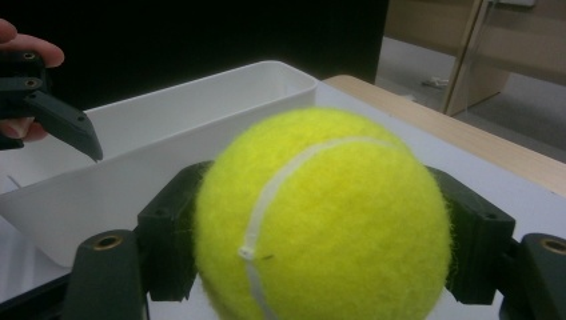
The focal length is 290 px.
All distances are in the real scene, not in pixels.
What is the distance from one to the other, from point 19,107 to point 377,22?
1.329m

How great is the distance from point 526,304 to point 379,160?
0.040m

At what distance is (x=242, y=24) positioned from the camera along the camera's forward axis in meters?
1.058

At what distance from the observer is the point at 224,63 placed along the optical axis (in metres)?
1.110

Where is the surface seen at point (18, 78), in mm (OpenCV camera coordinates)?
(-138, -43, 151)

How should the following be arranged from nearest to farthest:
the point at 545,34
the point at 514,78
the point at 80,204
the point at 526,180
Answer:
1. the point at 80,204
2. the point at 526,180
3. the point at 545,34
4. the point at 514,78

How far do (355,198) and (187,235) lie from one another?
0.041 meters

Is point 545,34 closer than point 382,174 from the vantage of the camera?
No

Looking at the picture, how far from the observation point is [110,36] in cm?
85.1

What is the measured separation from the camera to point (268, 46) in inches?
46.19

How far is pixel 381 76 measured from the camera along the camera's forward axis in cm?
216.9

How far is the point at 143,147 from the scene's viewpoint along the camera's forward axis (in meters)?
0.218

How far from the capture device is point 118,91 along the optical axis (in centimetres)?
94.9

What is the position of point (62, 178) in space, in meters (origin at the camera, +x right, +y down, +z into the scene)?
(-0.150, 0.012, 0.195)

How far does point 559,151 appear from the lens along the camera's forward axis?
139.7 cm

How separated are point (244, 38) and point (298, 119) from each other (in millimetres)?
1130

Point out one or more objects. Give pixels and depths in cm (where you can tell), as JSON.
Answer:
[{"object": "bin", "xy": [134, 143]}, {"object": "ball", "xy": [323, 216], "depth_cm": 5.5}]
